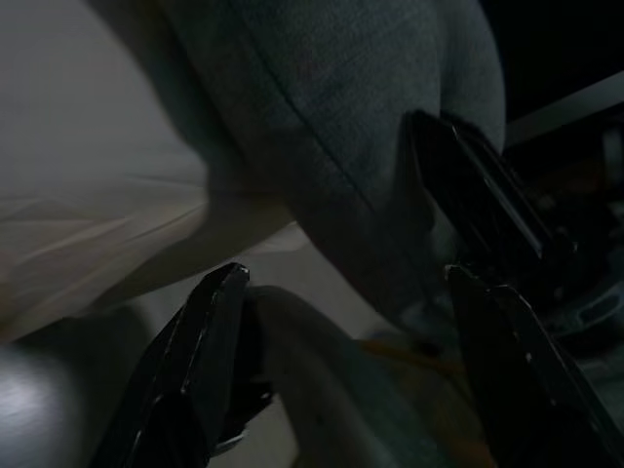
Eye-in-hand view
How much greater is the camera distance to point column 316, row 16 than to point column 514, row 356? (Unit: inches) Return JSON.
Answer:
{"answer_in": 2.8}
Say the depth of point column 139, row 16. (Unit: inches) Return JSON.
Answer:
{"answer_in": 7.0}
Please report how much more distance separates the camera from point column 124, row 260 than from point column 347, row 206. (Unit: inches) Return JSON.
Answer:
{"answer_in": 1.2}
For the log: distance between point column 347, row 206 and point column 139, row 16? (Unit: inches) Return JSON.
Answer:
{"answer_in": 5.0}
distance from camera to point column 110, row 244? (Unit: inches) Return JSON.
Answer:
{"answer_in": 7.3}
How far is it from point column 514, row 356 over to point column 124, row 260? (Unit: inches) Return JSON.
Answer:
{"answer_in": 7.8}
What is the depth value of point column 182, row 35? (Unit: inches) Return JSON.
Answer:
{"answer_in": 7.0}
